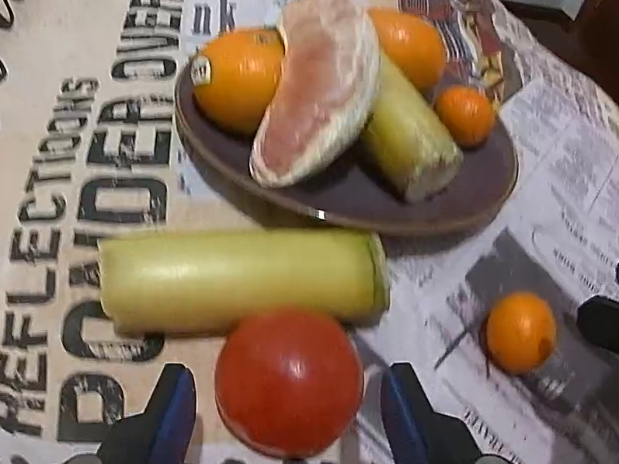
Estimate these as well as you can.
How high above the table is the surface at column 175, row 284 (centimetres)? 2.4
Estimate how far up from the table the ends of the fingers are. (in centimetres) 4.3
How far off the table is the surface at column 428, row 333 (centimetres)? 0.0
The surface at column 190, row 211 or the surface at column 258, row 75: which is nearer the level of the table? surface at column 190, row 211
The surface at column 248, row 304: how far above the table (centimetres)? 2.0
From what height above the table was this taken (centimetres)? 16.9
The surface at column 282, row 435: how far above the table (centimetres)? 2.5
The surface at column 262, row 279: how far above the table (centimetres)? 2.4
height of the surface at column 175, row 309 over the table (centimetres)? 1.8
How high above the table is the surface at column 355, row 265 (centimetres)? 2.6
